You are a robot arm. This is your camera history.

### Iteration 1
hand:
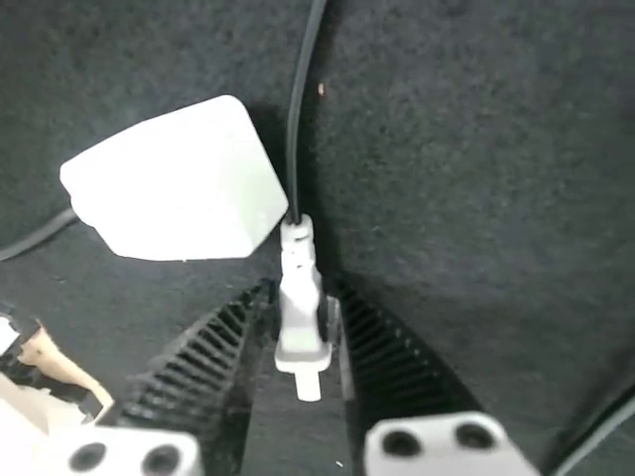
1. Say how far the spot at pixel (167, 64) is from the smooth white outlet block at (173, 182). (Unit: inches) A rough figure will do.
1 inch.
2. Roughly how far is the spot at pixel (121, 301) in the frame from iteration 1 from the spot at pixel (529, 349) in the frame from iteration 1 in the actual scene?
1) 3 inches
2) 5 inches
2
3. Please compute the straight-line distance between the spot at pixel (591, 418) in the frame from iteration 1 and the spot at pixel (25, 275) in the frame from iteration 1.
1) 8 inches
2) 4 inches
1

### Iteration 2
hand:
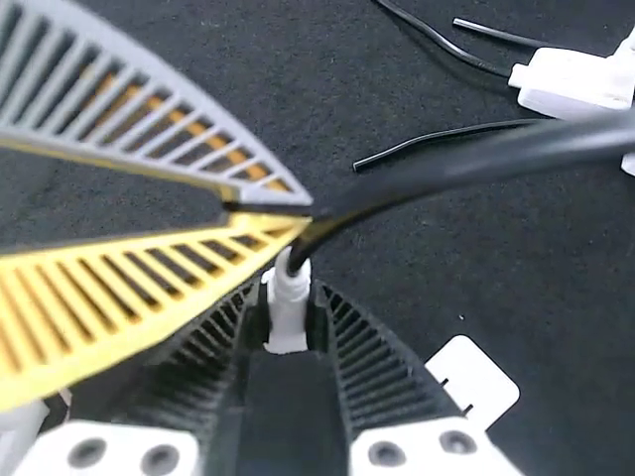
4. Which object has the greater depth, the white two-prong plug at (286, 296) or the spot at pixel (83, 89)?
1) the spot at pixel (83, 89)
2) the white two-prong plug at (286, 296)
2
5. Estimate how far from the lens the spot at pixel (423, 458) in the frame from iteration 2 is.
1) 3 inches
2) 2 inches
1
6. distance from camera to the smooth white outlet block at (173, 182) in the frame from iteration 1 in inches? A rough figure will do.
4 inches.

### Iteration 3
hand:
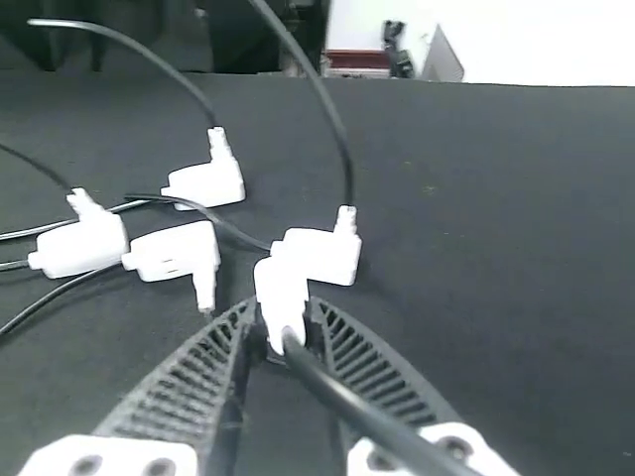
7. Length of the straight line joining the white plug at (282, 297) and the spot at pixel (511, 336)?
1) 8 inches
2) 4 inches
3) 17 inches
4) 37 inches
1
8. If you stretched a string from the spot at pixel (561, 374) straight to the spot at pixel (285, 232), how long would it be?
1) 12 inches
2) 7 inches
2
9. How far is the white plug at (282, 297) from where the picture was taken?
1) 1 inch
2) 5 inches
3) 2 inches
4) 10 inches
2
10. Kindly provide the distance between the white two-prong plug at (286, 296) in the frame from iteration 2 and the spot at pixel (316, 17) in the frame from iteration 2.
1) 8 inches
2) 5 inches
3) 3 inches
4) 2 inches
1

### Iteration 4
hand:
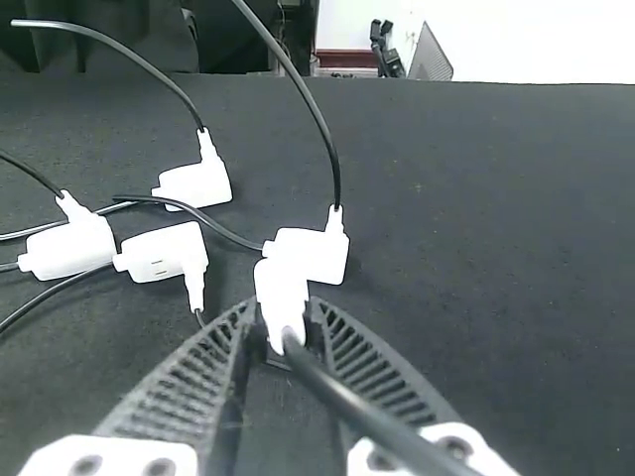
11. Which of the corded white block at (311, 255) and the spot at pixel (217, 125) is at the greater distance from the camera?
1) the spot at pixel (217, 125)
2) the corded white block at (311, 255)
1
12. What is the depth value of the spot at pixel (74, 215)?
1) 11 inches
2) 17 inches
1
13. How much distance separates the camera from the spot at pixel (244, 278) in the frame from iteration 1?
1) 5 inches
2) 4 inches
1
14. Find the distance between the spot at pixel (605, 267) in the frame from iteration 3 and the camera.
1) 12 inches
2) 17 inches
1
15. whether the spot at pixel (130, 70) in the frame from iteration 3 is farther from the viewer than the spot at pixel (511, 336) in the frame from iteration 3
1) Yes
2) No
1
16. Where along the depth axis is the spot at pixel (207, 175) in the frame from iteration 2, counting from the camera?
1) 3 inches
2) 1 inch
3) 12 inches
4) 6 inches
1
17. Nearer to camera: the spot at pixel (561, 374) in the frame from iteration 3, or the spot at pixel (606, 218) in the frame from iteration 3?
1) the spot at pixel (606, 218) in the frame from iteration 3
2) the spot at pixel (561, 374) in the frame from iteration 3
2
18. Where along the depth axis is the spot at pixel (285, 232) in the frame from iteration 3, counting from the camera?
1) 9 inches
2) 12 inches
2
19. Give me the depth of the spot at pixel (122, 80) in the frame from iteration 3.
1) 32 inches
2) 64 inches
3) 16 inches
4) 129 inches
3
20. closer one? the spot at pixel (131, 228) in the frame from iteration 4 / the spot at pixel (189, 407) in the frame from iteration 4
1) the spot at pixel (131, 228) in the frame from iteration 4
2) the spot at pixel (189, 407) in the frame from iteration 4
2
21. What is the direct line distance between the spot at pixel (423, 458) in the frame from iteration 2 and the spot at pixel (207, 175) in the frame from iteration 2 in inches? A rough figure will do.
2 inches.
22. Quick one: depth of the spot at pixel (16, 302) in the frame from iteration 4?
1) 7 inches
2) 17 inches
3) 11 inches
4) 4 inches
3
